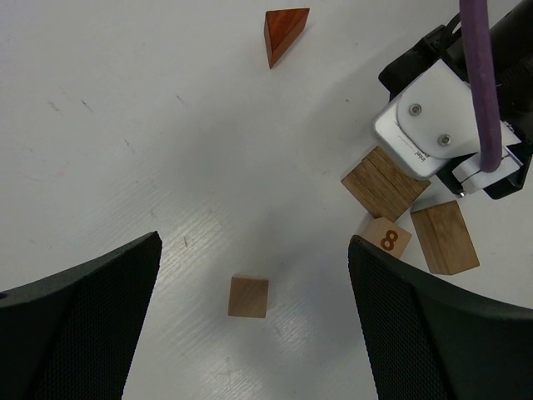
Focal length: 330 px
end effector lateral offset to the tan cube at (386, 239):
right 10.7cm
the tan cube at (386, 239) depth along approach from fingertips:
7.0cm
